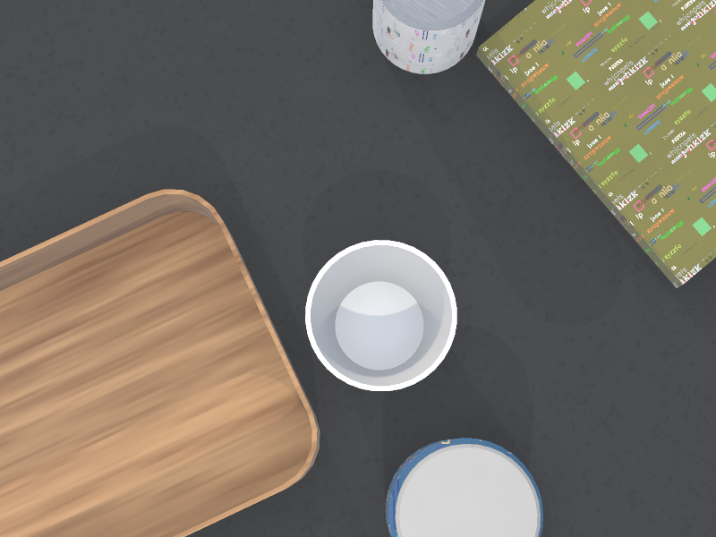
Q1. Less than 83 centimetres between the lens and the point at <316, 38>? Return JSON.
A1. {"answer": false}

Q2. Tell me the distance between the camera and the cup at <380, 315>. Answer in cm. Return JSON.
A2. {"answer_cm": 107.6}

Q3. At what distance from the camera does the point at <149, 228> appear? Answer in cm. Return JSON.
A3. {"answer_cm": 108.3}

